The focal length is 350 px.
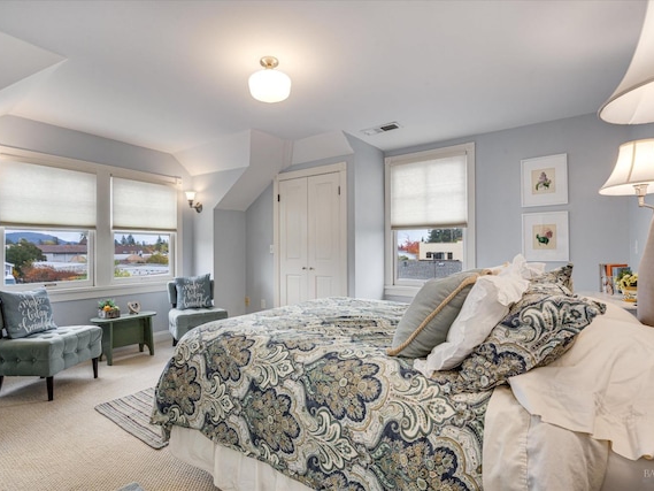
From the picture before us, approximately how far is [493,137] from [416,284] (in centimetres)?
193

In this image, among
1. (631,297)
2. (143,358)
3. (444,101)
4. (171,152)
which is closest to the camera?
(631,297)

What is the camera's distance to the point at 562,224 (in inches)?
144

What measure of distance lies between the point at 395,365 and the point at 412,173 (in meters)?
3.59

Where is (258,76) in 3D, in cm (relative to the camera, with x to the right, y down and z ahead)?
(-46, -112, 232)

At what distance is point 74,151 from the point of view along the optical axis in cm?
384

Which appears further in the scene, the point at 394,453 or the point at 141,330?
the point at 141,330

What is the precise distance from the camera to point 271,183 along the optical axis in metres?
4.91

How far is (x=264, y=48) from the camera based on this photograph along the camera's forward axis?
2353 millimetres

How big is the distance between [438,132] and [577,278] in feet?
6.82

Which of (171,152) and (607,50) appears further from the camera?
(171,152)

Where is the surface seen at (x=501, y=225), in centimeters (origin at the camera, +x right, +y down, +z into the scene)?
(193, -22, 396)

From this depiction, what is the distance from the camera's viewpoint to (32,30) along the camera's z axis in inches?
83.1

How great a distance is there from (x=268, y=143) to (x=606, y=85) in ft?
10.8

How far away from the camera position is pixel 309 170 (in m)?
4.55

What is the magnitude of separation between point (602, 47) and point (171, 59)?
290 cm

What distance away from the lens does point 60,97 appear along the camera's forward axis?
3.00 m

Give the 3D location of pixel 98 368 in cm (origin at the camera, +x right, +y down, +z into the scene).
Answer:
(-230, 123, 345)

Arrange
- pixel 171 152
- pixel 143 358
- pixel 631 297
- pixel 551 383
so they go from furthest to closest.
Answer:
pixel 171 152, pixel 143 358, pixel 631 297, pixel 551 383

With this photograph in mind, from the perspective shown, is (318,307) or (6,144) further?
(6,144)

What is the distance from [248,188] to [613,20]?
3.84m

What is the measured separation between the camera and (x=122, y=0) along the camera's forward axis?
6.11 feet

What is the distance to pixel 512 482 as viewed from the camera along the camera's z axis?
37.4 inches
